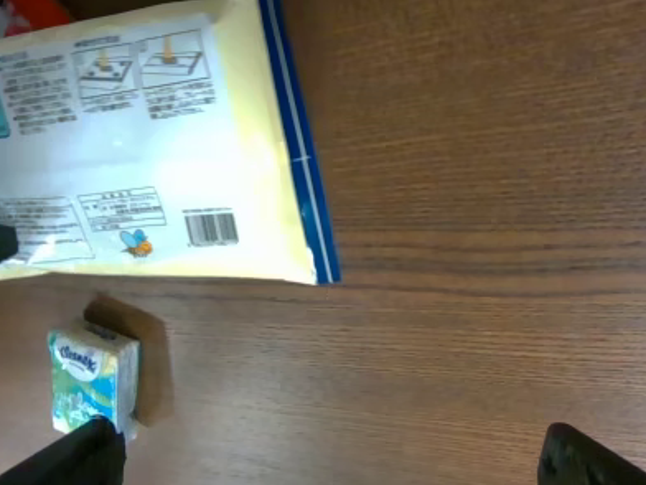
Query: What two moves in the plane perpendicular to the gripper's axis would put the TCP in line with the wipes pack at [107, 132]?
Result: 10.1cm to the left and 2.0cm up
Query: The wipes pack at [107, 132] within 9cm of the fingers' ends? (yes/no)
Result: no
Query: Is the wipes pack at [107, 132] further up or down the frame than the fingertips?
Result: up
